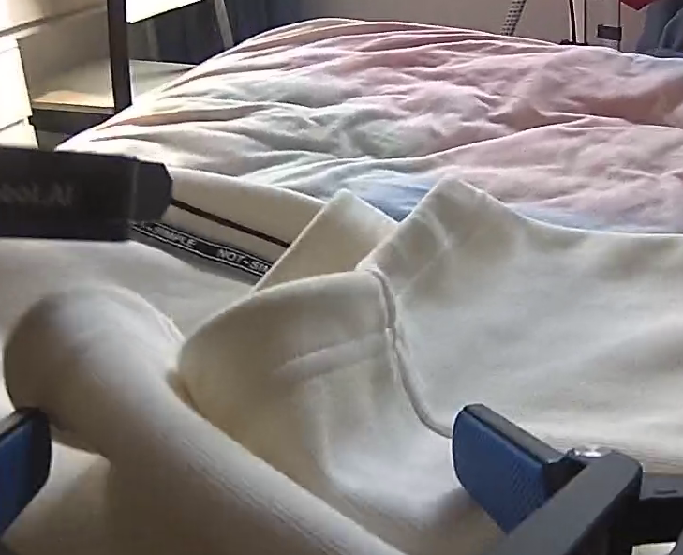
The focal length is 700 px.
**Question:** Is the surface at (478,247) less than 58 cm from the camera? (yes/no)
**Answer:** Yes.

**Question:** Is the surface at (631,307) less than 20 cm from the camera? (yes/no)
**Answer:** No.

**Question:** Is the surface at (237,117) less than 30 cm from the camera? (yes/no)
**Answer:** No.

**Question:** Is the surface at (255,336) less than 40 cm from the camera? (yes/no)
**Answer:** Yes.

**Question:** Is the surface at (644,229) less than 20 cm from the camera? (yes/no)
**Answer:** No.

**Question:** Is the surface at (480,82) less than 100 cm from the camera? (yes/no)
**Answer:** Yes.

